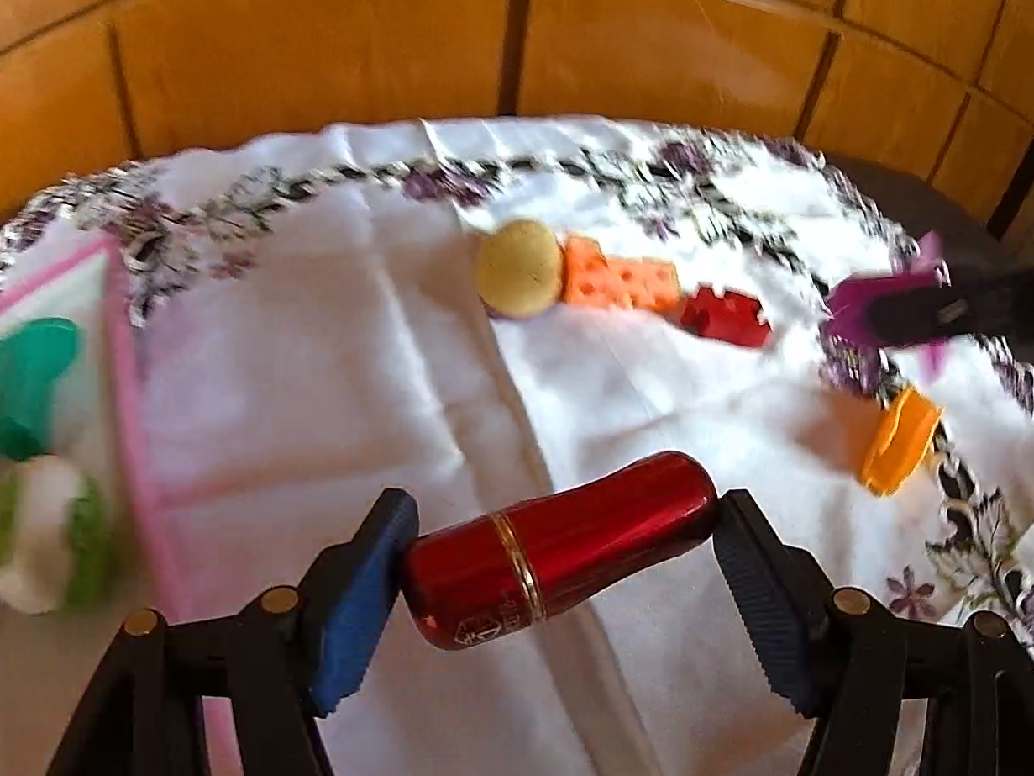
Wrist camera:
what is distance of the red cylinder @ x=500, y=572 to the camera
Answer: 9.1 cm or so.
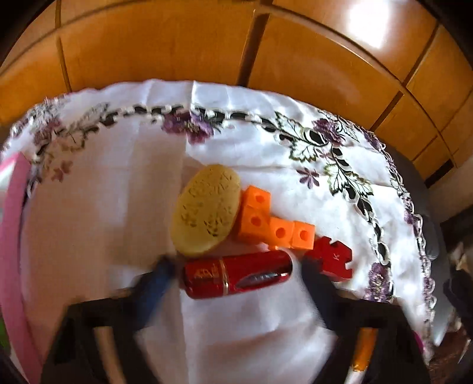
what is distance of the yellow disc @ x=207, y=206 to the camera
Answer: 11.8 cm or so.
